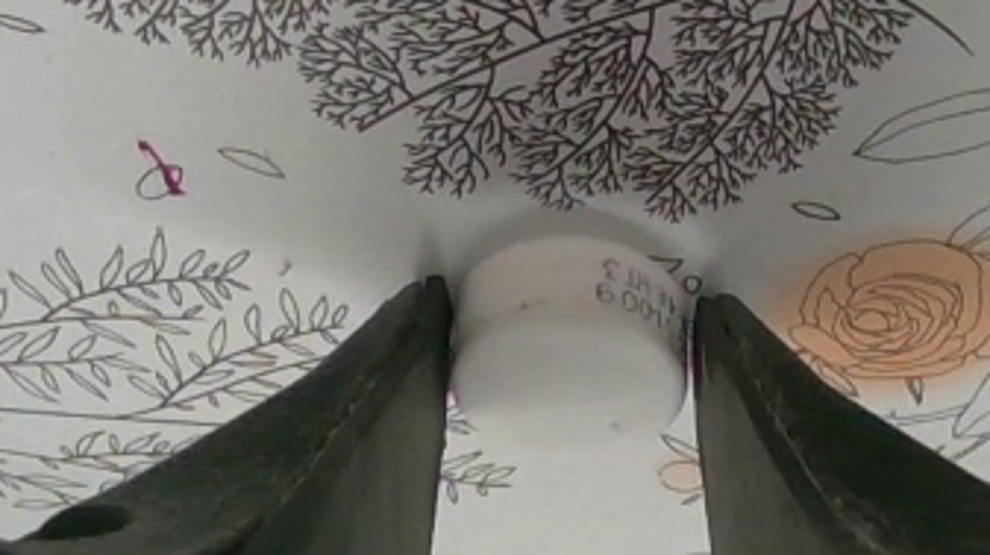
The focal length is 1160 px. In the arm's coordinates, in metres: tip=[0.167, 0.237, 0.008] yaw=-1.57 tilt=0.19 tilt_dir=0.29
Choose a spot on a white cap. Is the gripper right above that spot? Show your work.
White cap: pixel (568, 315)
Where the gripper would land: (568, 311)
Gap right in the image: about 0.000 m
Gap up in the image: about 0.009 m
Image right, in the arm's axes = (cos(yaw), sin(yaw)) = (cos(-1.57), sin(-1.57)) = (0.001, -1.000)
Image up, in the arm's axes = (-sin(yaw), cos(yaw)) = (1.000, 0.001)
Move = gap right * image right + gap up * image up = 0.000 * (0.001, -1.000) + 0.009 * (1.000, 0.001) = (0.009, 0.000) m
New position = tip + move = (0.167, 0.237) + (0.009, 0.000) = (0.176, 0.237) m
Length of the move = sqrt(0.009^2 + 0.000^2) = 0.009 m
Lined up (within 0.02 m)? 0.009 < 0.02, so yes
